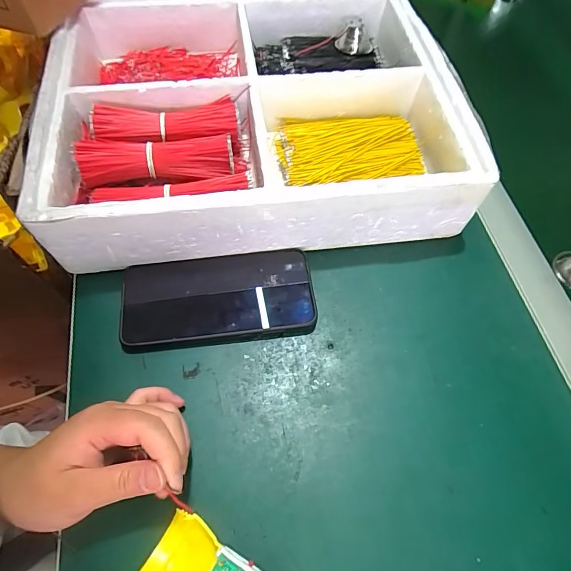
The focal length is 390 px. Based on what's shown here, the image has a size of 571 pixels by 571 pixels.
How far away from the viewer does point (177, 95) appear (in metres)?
0.383

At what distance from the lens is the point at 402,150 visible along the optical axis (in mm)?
388

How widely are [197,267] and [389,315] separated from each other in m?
0.181

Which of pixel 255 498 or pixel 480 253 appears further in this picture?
pixel 480 253

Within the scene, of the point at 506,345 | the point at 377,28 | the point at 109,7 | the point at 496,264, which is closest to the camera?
the point at 506,345

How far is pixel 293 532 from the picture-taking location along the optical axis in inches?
10.44

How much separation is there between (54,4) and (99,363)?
1.130 ft

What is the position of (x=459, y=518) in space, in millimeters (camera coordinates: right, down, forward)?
(124, 166, 270)

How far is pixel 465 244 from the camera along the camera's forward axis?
38.5 cm

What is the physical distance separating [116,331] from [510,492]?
1.085ft

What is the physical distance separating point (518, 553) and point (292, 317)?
9.08 inches

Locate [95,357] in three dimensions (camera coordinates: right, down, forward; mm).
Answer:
(-155, 59, 315)

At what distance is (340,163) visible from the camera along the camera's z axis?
376 mm

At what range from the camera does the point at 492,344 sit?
1.115ft

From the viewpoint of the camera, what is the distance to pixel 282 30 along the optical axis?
0.474 metres

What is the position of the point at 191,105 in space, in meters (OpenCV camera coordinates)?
(-0.092, -0.176, 0.389)

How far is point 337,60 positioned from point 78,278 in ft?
1.205

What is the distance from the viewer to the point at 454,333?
344 millimetres

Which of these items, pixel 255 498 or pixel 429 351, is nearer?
pixel 255 498

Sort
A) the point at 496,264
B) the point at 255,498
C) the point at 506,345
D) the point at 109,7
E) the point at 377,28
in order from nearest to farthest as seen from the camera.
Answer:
1. the point at 255,498
2. the point at 506,345
3. the point at 496,264
4. the point at 109,7
5. the point at 377,28

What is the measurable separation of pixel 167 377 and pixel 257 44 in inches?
16.17

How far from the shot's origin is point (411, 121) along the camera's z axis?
0.411 metres
